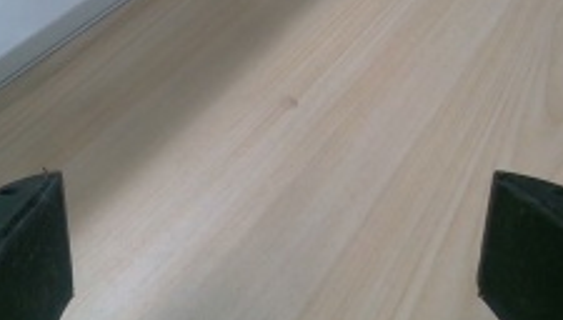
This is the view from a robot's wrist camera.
Prompt: The surface at x=324, y=163 — depth? (in cm) No need to be exact. Spell it out.
Response: Eighteen centimetres.

Prompt: Depth-wise, how much farther is the surface at x=356, y=68 than the surface at x=446, y=243? (in cm) No need to be exact. Spell it out.
Response: Four centimetres.

Prompt: Tell me the distance from the viewpoint to the surface at x=476, y=223. (in cm) No need to be exact. Spell it out.
Response: Eighteen centimetres.

Prompt: Camera-to-surface at x=334, y=151 range? (in cm) No need to be exact. Spell it out.
Response: Eighteen centimetres.

Prompt: Is the separation between the surface at x=476, y=171 and the camera under 10 centimetres?
Response: No.

Prompt: Check whether the distance from the camera to the surface at x=236, y=181 exceeds 8.1 centimetres.
Response: Yes.

